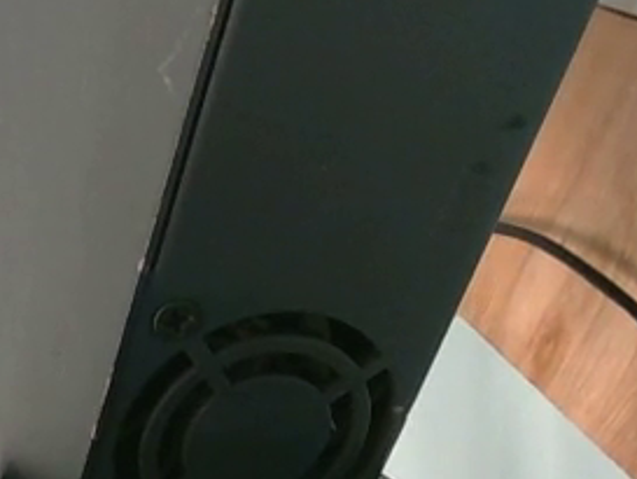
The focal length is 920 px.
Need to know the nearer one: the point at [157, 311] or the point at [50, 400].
the point at [157, 311]
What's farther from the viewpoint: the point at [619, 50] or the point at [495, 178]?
the point at [619, 50]
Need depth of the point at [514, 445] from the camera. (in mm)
480mm
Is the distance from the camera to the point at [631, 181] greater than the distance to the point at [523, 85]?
yes
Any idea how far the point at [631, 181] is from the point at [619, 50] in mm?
62mm
